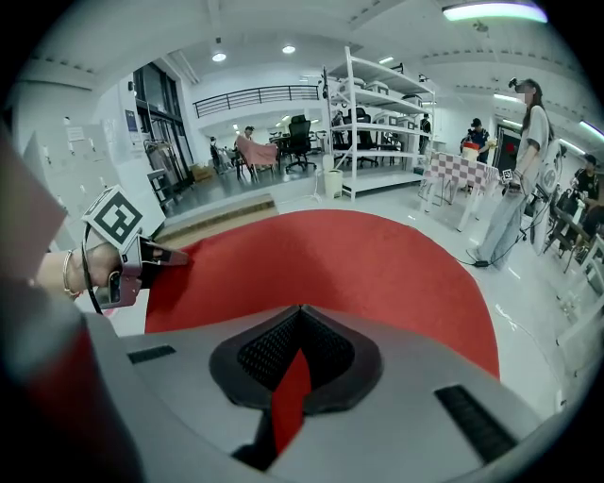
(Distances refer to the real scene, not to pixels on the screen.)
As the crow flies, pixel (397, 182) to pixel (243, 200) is 2.42m.
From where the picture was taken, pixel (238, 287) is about 0.18m away.
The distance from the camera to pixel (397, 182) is 1.99m.
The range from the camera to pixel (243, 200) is 1.86m.
